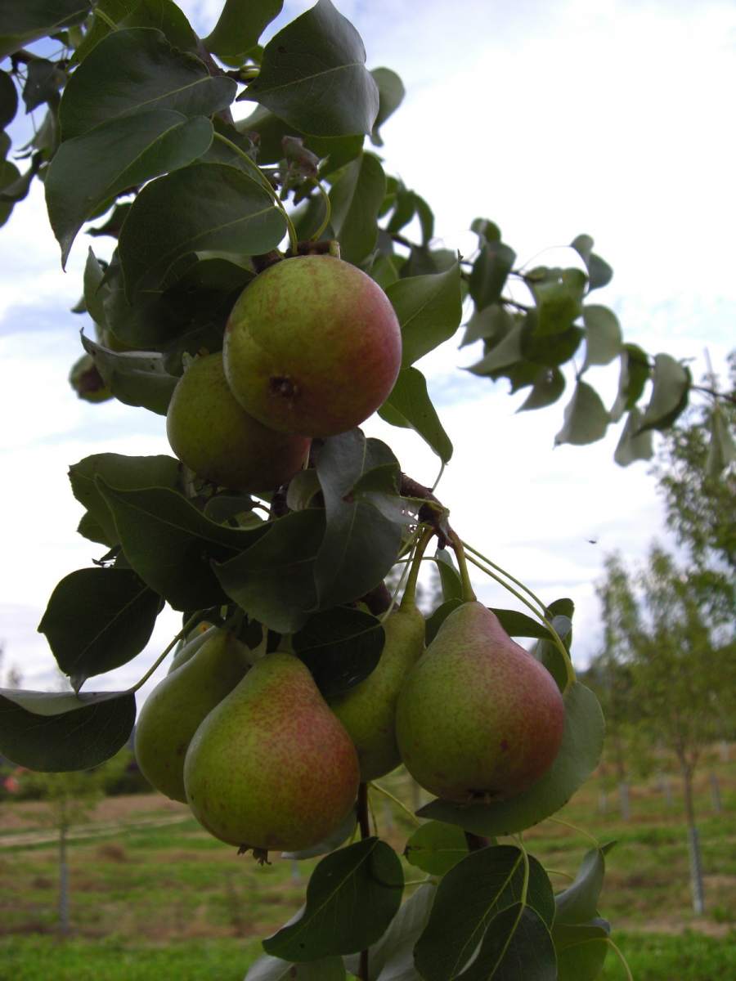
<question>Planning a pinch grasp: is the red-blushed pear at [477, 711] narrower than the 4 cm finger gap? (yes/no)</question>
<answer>no</answer>
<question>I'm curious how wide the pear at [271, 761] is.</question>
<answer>about 6.8 cm</answer>
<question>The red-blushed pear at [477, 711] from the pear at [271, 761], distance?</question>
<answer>about 8.6 cm</answer>
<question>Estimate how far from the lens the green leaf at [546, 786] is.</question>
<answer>about 58.6 cm</answer>
